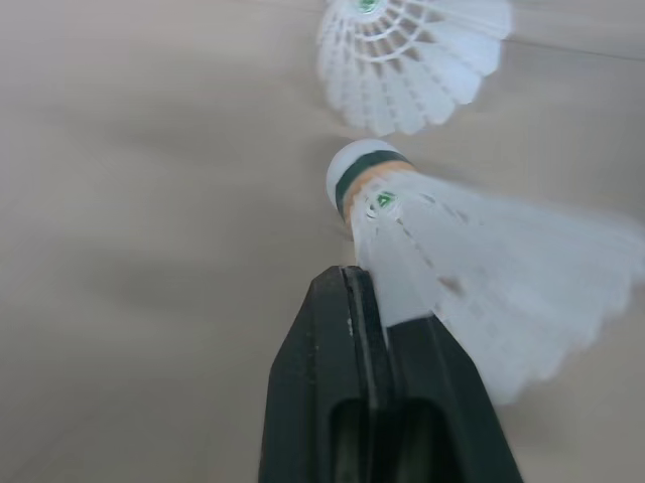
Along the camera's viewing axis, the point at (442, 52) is 0.140 m out.
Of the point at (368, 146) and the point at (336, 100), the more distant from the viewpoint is the point at (336, 100).
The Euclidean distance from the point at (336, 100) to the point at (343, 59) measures 0.016 m.
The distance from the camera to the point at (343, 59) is 0.146 m.
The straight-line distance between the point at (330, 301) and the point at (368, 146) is 0.064 m.
